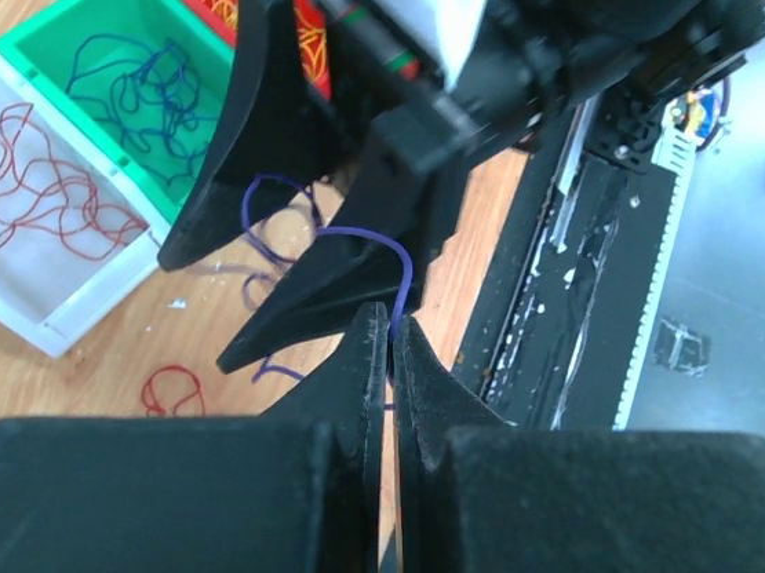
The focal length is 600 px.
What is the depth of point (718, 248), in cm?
59.3
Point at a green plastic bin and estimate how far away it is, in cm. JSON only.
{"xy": [108, 50], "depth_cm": 48.6}
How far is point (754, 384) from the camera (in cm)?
56.5
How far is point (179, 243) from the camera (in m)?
0.227
